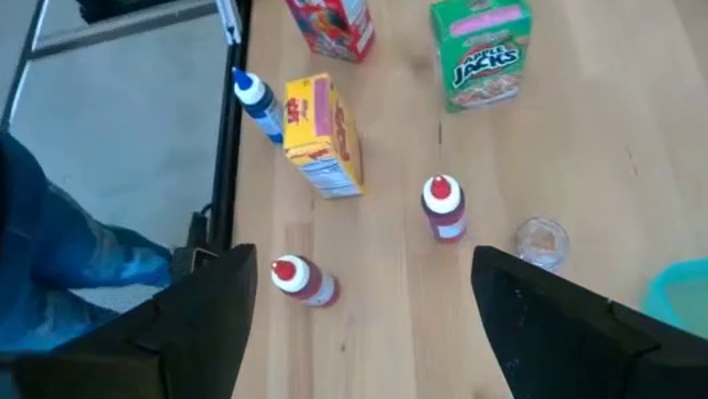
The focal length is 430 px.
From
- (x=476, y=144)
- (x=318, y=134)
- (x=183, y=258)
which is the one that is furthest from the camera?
(x=476, y=144)

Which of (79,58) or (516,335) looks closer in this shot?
(516,335)

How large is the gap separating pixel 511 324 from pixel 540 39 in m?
0.453

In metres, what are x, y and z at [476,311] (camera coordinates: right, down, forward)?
(0.107, 0.098, 0.389)

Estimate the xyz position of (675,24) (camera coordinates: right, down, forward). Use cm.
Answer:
(31.3, -17.1, 43.5)

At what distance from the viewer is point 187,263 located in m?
0.410

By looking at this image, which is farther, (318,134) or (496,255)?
(318,134)

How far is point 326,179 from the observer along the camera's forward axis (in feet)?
1.316

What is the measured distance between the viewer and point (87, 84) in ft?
6.213

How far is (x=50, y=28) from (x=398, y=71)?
2402 mm

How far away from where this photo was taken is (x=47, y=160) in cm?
178.4

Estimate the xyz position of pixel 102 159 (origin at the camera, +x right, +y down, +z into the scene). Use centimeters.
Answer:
(-103.5, -16.4, 171.0)

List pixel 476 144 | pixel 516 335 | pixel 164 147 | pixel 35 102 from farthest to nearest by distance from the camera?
1. pixel 35 102
2. pixel 164 147
3. pixel 476 144
4. pixel 516 335

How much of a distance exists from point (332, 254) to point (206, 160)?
1.268 m

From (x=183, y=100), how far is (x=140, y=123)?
0.207 m

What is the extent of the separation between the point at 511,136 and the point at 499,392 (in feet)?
0.771

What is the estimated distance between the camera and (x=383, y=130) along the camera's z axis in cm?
47.4

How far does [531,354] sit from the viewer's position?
8.4 centimetres

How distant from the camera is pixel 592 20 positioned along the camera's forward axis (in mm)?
458

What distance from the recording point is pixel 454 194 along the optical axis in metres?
0.330

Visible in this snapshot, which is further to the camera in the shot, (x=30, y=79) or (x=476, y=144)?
(x=30, y=79)

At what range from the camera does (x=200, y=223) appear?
0.447m

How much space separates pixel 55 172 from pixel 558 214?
1.979 m
